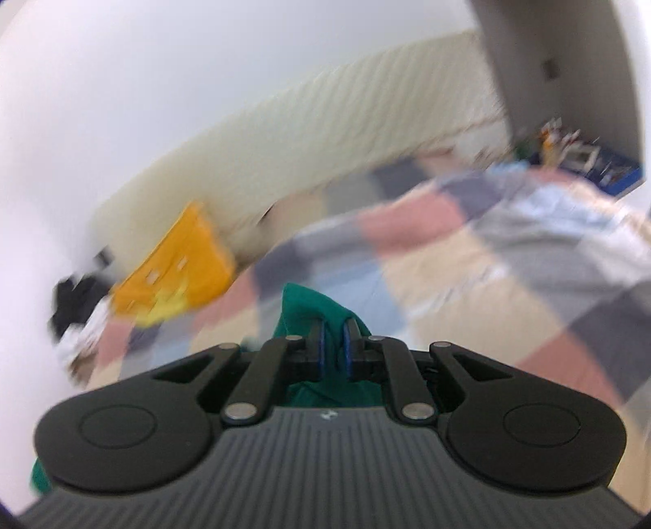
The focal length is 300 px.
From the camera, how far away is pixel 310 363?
0.10m

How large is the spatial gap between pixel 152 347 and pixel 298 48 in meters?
1.15

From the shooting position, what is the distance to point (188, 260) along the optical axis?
1010 millimetres

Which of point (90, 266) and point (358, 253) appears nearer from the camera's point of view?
point (358, 253)

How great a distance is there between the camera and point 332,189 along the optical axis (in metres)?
0.99

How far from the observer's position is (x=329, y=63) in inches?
35.92

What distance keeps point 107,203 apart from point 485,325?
57.30 inches

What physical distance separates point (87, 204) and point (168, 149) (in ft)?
1.90

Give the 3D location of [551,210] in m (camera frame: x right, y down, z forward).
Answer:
(0.568, -0.129, 0.596)

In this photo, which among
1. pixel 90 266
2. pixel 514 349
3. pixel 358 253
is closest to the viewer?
pixel 514 349

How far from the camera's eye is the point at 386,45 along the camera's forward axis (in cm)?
87.5

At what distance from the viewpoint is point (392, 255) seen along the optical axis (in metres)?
0.74

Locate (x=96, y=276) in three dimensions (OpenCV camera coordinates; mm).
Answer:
(-1253, 82, 1308)

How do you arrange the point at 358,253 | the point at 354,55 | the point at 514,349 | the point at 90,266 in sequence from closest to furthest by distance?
the point at 514,349 < the point at 358,253 < the point at 354,55 < the point at 90,266

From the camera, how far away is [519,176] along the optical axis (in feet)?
2.42

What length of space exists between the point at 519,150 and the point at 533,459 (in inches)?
52.86

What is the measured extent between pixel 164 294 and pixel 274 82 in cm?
87.4

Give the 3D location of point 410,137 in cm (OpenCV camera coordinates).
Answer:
(30.1, -45.0, 97.2)

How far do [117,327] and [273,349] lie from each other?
1.16m

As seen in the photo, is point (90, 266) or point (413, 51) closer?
point (413, 51)

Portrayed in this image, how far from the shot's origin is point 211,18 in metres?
0.80

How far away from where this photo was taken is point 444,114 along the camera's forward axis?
93.4 centimetres

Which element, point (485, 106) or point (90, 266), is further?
point (90, 266)
